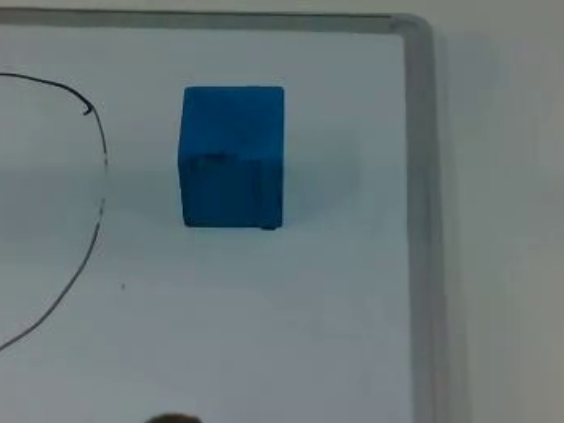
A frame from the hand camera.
camera depth of the blue cube at (234, 127) (inches) ... 18.1
length (the blue cube at (234, 127)) (inches) ... 2.7
the blue cube at (234, 127) measured width (inches) ... 1.9
camera depth of the whiteboard at (269, 335) (inches) ... 17.4
